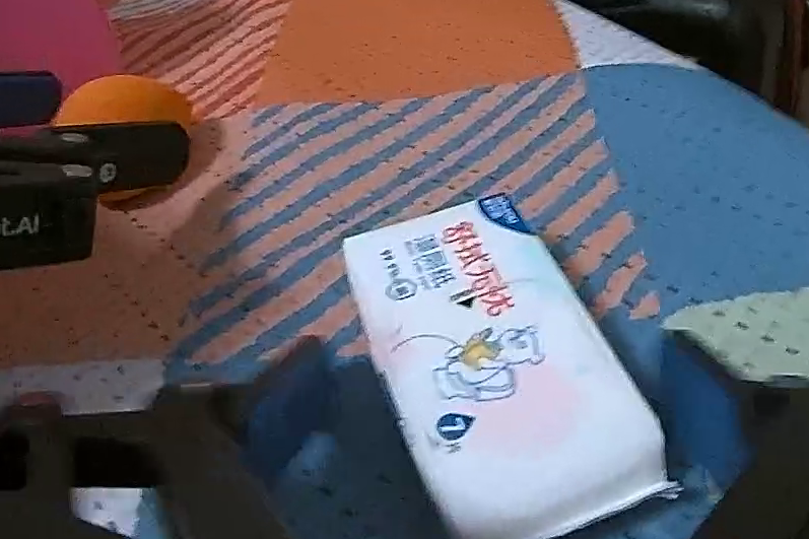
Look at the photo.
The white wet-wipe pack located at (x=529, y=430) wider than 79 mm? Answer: no
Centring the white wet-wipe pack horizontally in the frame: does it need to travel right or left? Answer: left
